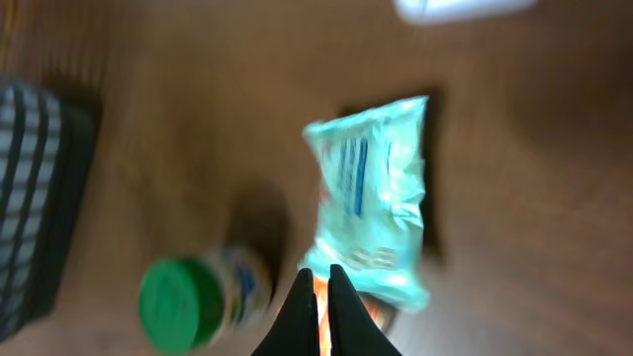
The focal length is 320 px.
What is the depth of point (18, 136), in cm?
35.2
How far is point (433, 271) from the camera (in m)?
0.216
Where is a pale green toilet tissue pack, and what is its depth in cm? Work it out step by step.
Pixel: (366, 146)
Edge pixels: (363, 111), (365, 291)
Span in pixels = √((365 - 363)² + (291 - 111)²) = 180 px
Actual span ≈ 12.9 cm
Distance = focal length × actual span / span in pixels = 320 × 12.9 / 180 = 22.9 cm
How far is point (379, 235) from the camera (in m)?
0.218
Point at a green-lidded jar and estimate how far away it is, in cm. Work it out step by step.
Pixel: (205, 292)
Edge pixels: (138, 312), (270, 290)
Span in pixels = √((270 - 138)² + (312 - 290)²) = 134 px
Actual span ≈ 9.8 cm
Distance = focal length × actual span / span in pixels = 320 × 9.8 / 134 = 23.4 cm
